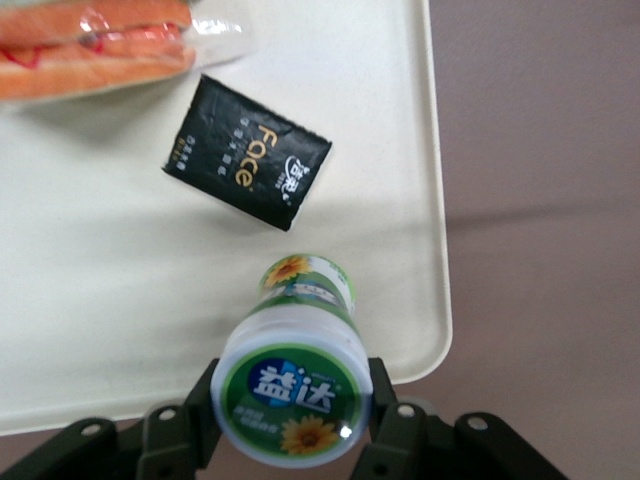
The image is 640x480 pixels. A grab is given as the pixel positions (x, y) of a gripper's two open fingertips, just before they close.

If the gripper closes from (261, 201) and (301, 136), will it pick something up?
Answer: No

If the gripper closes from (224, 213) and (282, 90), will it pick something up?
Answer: Yes

